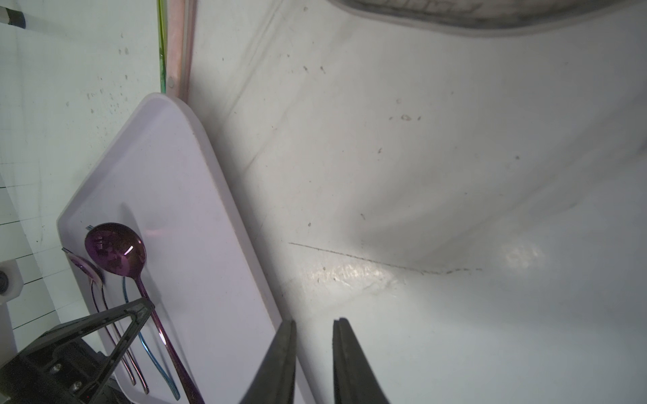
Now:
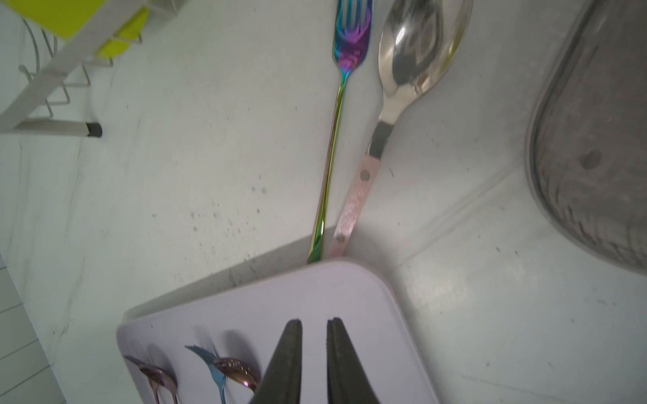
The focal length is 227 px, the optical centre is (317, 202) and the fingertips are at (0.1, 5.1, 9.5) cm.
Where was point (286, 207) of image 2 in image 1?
[143, 66]
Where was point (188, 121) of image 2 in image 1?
out of view
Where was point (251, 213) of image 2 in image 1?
[122, 81]
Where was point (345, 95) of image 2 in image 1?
out of view
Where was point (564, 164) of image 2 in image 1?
out of view
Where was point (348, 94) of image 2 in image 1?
out of view
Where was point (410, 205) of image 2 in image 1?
[229, 33]
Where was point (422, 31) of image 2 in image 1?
out of view
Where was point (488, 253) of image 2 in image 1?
[298, 76]
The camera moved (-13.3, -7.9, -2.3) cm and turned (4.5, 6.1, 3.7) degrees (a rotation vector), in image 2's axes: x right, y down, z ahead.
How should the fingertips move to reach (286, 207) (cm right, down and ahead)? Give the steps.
Match in image 1: (143, 66)
Lens distortion: small
Corrected for the turn = (143, 66) rotated by (-4.5, -6.1, -3.7) degrees = (101, 90)
Shift in x = 101 - 286 = -185 px
Pixels from centre = 101 - 317 = -216 px
Depth = (focal length * move right - pixels from centre * move ahead) / shift = (227 * (-13.3) - (-216) * (-2.3)) / (-185) = (-3019.1 - 496.8) / (-185) = -3515.9 / (-185) = 19.0 cm
Right of the camera = (x - centre x) * depth / focal length = (286 - 317) * 19.0 / 227 = -2.6 cm
Down from the camera = (y - centre y) * depth / focal length = (207 - 202) * 19.0 / 227 = 0.4 cm
From the fingertips = (right, down, depth) - fingertips = (-2.6, 0.4, 19.0) - (0.1, 5.1, 9.5) = (-2.7, -4.7, 9.5) cm
Between the fingers? no
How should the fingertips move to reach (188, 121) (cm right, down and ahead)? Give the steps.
Match in image 1: out of view, so can't triangulate
Depth ~ 21.4 cm
Right of the camera ~ -12.2 cm
Down from the camera ~ -7.2 cm
From the fingertips = (right, down, depth) - fingertips = (-12.2, -7.2, 21.4) - (0.1, 5.1, 9.5) = (-12.3, -12.3, 11.9) cm
Between the fingers? no
